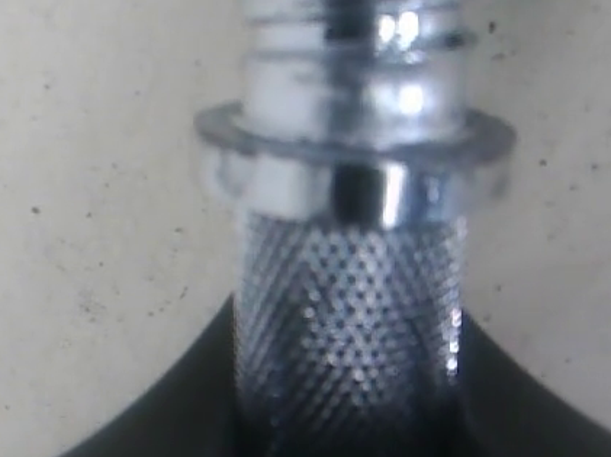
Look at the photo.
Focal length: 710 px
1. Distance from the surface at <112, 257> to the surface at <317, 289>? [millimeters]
I get 90 millimeters.
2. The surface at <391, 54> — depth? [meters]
Looks like 0.080 meters.
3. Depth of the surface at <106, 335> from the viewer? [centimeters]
I'd estimate 16.9 centimeters.
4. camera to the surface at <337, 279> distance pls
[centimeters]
It's about 8.2 centimeters away.
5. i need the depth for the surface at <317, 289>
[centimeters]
Approximately 8.3 centimeters.
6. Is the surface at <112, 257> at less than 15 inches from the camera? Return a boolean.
True
